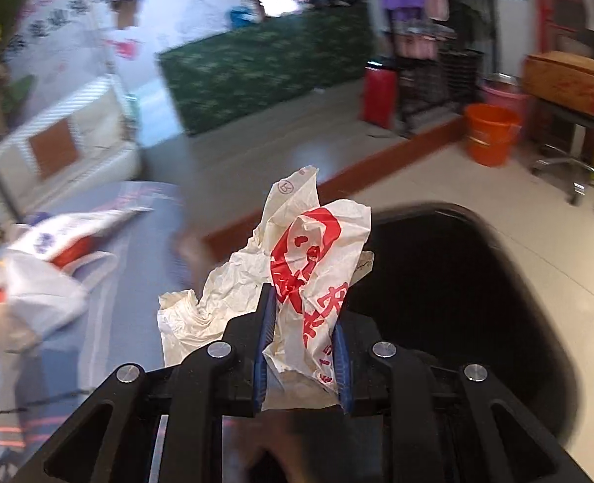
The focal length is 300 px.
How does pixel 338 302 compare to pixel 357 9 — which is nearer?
pixel 338 302

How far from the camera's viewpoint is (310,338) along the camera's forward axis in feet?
0.295

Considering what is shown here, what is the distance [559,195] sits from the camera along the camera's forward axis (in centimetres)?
102.9

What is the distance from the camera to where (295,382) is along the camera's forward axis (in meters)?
0.091

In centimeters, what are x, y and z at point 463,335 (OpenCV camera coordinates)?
(20.6, 12.0, 32.5)

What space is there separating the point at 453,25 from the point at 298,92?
1.405 meters

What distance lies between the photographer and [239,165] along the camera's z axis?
1610mm

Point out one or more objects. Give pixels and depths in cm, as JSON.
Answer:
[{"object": "white sofa", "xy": [66, 141], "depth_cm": 146.7}, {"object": "orange bucket", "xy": [493, 132], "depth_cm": 118.6}, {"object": "black bin", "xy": [474, 304], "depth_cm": 29.2}]

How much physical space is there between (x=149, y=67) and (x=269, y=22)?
1.111m

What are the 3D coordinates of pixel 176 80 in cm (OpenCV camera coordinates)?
(-92.7, -120.2, 194.2)

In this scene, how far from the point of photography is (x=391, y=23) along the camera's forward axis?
104.3 cm

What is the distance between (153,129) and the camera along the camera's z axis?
7.910 ft

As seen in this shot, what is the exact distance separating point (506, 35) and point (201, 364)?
2328mm

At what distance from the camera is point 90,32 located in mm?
1658

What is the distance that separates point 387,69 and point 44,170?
220.9 cm

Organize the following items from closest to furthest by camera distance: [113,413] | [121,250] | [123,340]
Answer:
[113,413] < [123,340] < [121,250]

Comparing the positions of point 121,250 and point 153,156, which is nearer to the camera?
point 121,250

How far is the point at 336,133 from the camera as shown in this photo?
1.654m
